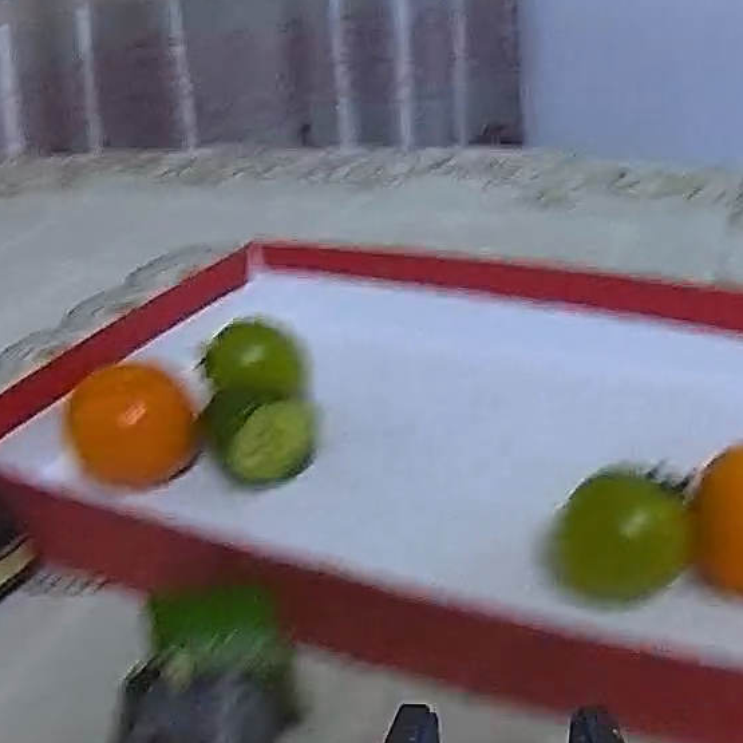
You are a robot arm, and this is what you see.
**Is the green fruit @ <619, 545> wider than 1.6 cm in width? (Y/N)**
Y

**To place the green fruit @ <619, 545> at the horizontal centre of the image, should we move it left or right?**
left

